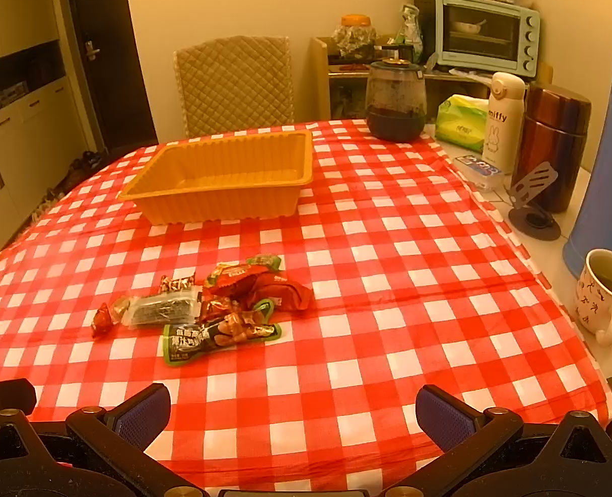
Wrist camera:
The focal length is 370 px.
(1) Compare the depth of point (186, 321) and point (170, 480); which is closer to the camera? Answer in a sentence.
Solution: Checking point (186, 321) against point (170, 480), the one with less depth is point (170, 480).
(2) Checking: how far is point (229, 149) from my camera right now? Answer in a sentence.
Solution: The camera is separated from point (229, 149) by 64.2 centimeters.
(3) farther from camera: point (443, 116) than point (521, 234)? (Y/N)
Solution: Y
